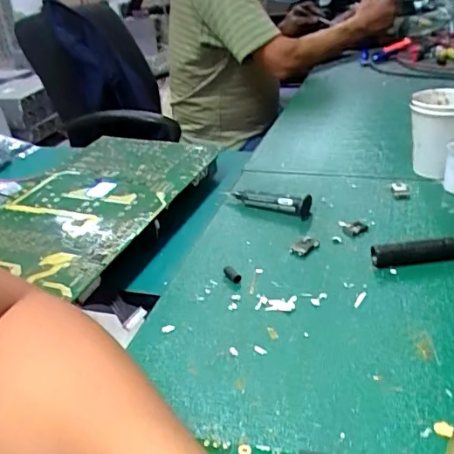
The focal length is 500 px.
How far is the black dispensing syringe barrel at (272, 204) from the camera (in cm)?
57.3
